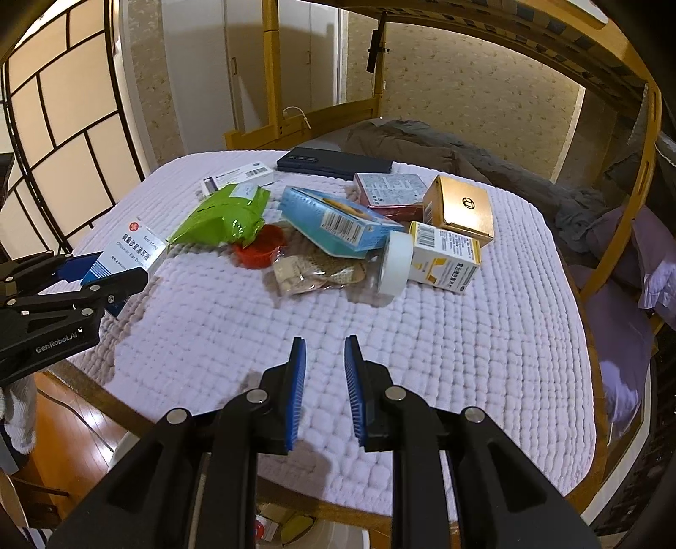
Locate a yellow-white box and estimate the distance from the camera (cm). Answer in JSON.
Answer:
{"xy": [446, 257], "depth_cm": 18.6}

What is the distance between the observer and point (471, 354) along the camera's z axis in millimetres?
171

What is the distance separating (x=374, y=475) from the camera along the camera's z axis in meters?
0.12

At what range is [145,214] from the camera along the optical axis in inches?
11.69

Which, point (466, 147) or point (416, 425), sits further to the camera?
point (466, 147)

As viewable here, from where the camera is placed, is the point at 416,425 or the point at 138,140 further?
the point at 138,140

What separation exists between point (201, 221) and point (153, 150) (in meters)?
1.40

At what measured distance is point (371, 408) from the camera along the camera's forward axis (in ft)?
0.24

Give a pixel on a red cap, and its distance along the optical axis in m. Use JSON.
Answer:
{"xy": [259, 251], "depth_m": 0.221}

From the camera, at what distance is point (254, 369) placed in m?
0.17

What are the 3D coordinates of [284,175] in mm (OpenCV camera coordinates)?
(-56, -153, 339)

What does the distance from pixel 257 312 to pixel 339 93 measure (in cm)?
267.0

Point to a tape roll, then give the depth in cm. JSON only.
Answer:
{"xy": [395, 262], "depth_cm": 17.3}

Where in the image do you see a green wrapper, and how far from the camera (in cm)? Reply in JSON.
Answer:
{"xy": [224, 215], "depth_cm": 21.8}

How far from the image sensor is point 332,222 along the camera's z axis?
0.587 ft

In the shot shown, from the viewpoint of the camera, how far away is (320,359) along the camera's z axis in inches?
6.83

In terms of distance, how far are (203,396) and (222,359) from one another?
3.2 cm

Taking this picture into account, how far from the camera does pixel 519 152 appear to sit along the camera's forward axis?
5.042 ft

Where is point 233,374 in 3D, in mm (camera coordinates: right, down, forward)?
(-63, 62, 165)

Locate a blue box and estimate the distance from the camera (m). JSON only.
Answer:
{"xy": [334, 221], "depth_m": 0.178}

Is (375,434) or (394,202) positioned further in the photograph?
(394,202)

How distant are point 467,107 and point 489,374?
2.37 metres
